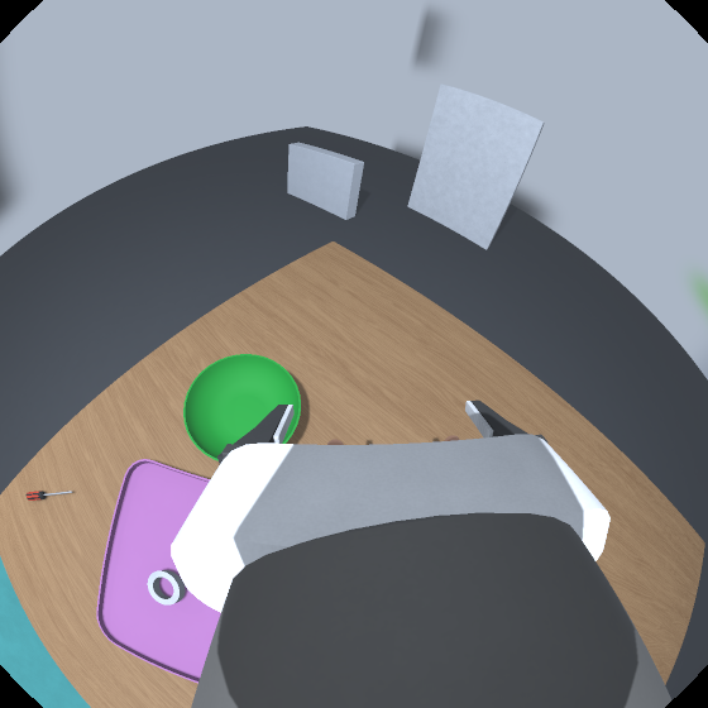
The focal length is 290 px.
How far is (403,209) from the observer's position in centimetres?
246.6

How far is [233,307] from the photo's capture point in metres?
0.546

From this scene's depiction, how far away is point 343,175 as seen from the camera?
1901 millimetres

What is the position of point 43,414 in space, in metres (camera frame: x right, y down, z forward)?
(-1.645, 0.318, 0.898)

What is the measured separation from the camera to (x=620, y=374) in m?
1.660

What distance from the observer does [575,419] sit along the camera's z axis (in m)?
0.502

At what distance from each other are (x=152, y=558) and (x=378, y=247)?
2.073 meters

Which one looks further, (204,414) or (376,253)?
(376,253)

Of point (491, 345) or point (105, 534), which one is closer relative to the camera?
point (105, 534)

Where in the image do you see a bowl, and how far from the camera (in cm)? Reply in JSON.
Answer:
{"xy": [237, 400], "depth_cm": 43.2}

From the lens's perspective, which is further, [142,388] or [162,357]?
[162,357]

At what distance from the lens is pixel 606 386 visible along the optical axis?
1559mm

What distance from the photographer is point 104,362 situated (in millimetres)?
1153

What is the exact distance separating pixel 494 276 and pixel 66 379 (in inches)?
115.50

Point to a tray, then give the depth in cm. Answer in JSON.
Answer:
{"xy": [144, 551], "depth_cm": 26.7}

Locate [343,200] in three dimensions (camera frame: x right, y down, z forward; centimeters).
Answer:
(-8.3, -119.1, 205.9)

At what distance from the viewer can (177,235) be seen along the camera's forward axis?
1.835 meters

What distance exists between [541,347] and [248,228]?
223.7 centimetres

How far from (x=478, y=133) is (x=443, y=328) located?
2092mm
